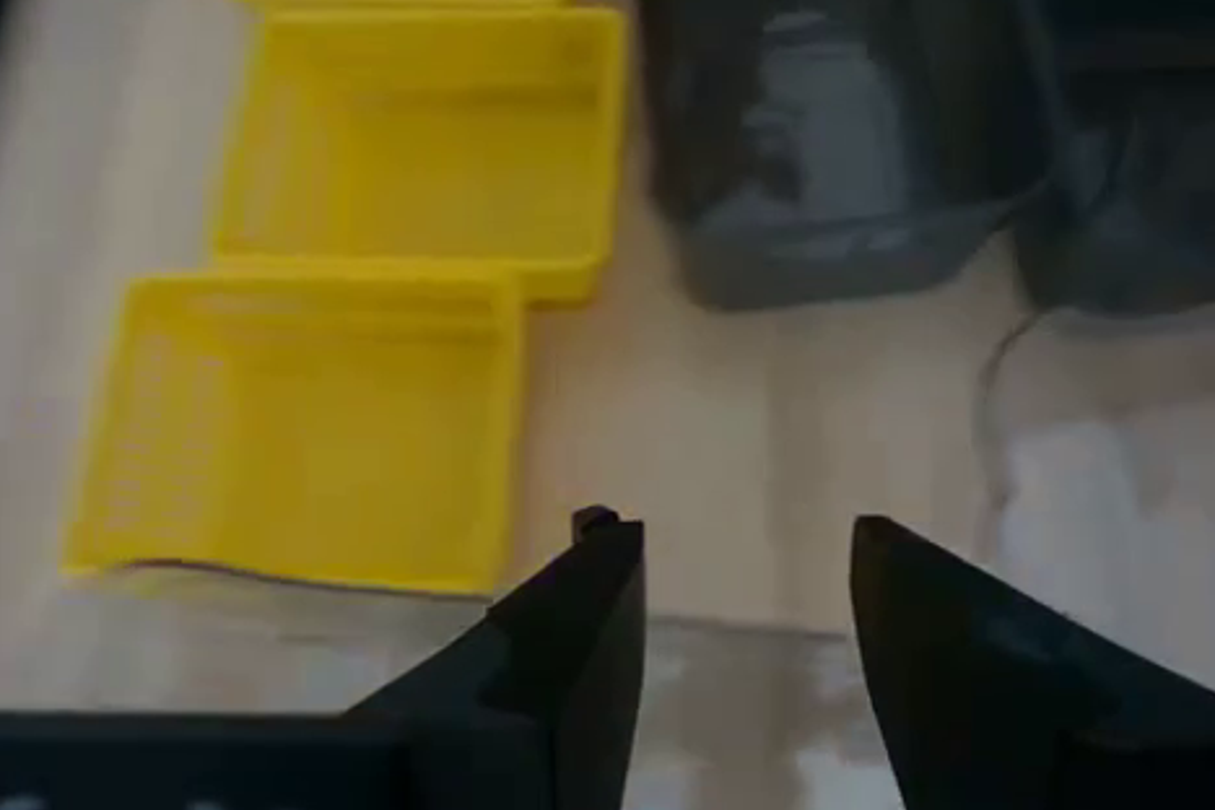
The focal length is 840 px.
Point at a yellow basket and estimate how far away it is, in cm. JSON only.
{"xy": [429, 123], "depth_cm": 38.5}
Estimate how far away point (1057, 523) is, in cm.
32.9
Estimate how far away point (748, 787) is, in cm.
30.6
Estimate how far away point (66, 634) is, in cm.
33.1
